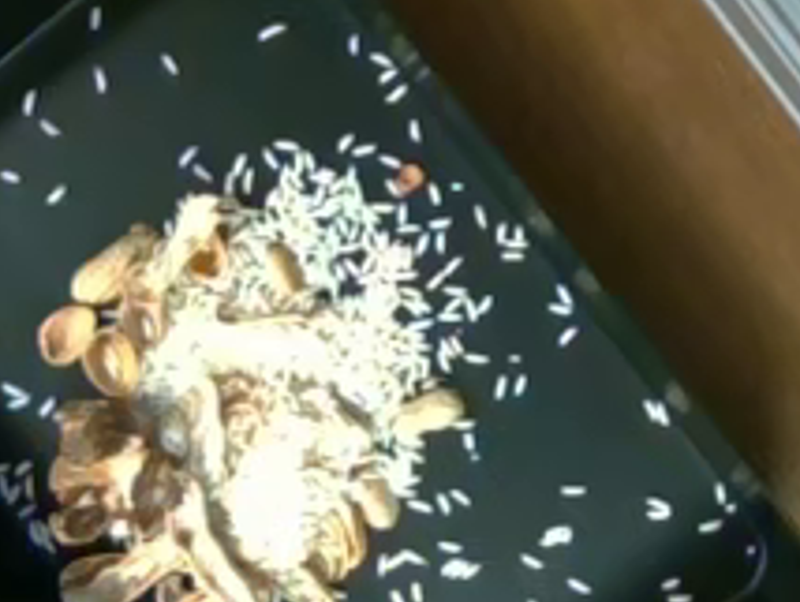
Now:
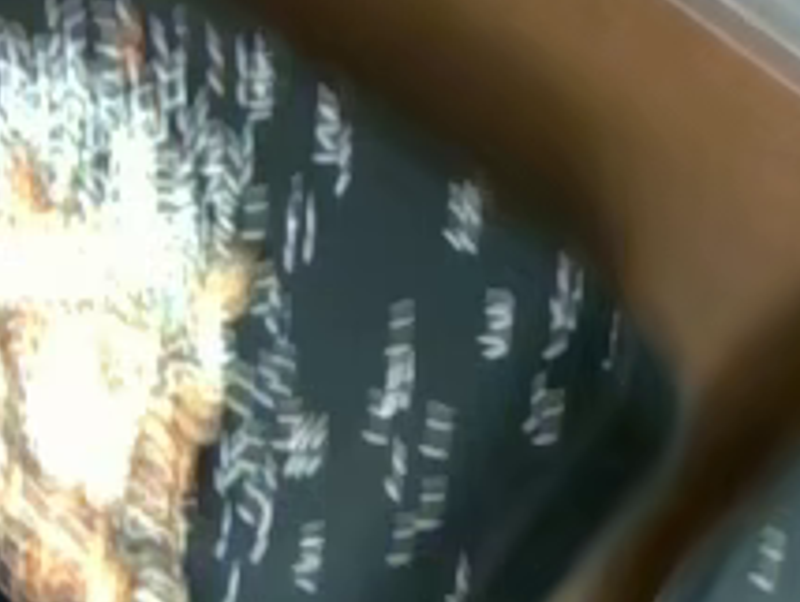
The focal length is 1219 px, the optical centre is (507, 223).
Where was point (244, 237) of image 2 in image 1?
[458, 382]
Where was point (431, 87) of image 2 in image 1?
[665, 279]
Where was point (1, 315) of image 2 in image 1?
[229, 394]
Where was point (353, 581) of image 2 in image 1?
out of view
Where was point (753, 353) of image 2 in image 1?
out of view
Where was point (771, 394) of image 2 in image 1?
out of view
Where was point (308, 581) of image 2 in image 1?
out of view
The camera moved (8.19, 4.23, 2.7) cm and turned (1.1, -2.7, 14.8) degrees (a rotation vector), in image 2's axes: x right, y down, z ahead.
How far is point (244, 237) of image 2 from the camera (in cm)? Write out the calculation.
Match in image 1: (458, 382)
Lens distortion: small
Without the rotation = (458, 382) rotated by (-1.1, 2.7, -14.8) degrees = (560, 405)
Disparity in x = 560 − 244 = 316 px
Pixels from centre = 560 − 507 = 53 px
Depth = (focal length × move right − pixels from centre × move ahead) / disparity = (1219 × 8.19 − 53 × 2.7) / 316 = (9983.61 − 143.1) / 316 = 9840.51 / 316 = 31.1 cm
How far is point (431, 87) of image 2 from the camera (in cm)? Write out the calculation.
Match in image 1: (665, 279)
Lens distortion: small
Without the rotation = (665, 279) rotated by (-1.1, 2.7, -14.8) degrees = (736, 253)
Disparity in x = 736 − 431 = 305 px
Pixels from centre = 736 − 507 = 229 px
Depth = (focal length × move right − pixels from centre × move ahead) / disparity = (1219 × 8.19 − 229 × 2.7) / 305 = (9983.61 − 618.3) / 305 = 9365.31 / 305 = 30.7 cm
